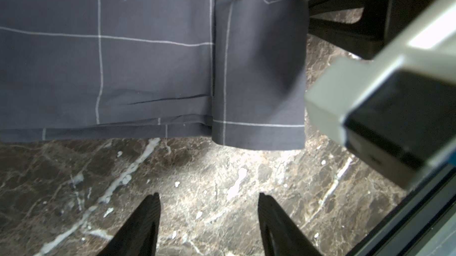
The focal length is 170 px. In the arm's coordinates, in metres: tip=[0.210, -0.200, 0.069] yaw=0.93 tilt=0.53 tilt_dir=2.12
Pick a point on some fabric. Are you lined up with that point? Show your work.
Fabric: pixel (117, 49)
Spot straight below the gripper: (199, 170)
Error right in the image ≈ -0.058 m
Error up in the image ≈ 0.088 m
Image right, in the arm's axes = (cos(yaw), sin(yaw)) = (cos(0.93), sin(0.93)) = (0.598, 0.802)
Image up, in the arm's axes = (-sin(yaw), cos(yaw)) = (-0.802, 0.598)
Move = error right × image right + error up × image up = -0.058 × (0.598, 0.802) + 0.088 × (-0.802, 0.598) = (-0.105, 0.006) m
Target = tip + move = (0.210, -0.200) + (-0.105, 0.006) = (0.105, -0.194) m
Distance to move = √((-0.105)² + 0.006²) = 0.105 m
Lined up (within 0.02 m)? 0.105 ≥ 0.02, so no
